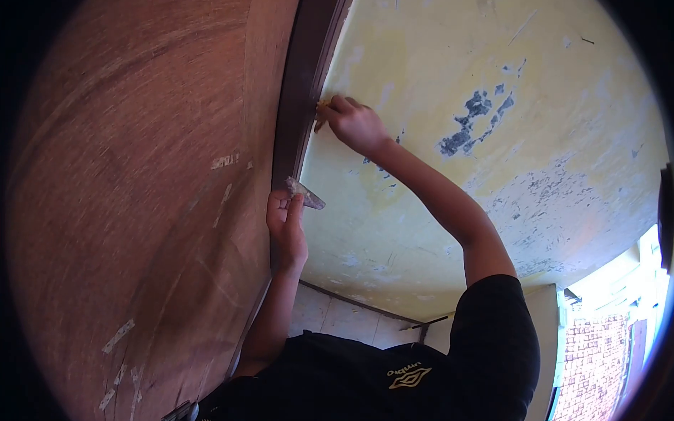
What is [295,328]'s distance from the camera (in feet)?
4.175

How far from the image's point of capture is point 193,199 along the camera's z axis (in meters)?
0.263

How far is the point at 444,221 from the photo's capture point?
37.6 cm

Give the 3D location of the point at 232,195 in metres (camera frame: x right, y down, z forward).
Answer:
(-0.203, -0.030, 0.394)

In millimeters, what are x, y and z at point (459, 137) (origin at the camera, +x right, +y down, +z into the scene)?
(255, -156, 393)

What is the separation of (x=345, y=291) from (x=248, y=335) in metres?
1.007

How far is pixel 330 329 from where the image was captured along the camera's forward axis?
4.351ft

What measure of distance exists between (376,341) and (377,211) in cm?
118.2

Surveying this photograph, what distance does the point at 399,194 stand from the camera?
58.1 centimetres

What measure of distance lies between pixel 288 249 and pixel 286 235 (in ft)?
0.076

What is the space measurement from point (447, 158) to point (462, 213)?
0.154 metres

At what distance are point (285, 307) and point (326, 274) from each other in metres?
0.834

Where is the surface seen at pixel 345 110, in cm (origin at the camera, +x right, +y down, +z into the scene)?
(1.4, -17.5, 35.7)

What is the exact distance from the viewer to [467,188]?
476mm

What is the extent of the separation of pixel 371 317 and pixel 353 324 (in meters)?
0.164

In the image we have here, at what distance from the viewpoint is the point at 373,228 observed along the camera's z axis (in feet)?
2.386

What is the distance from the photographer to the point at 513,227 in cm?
50.6

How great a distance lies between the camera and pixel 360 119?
35.6 cm
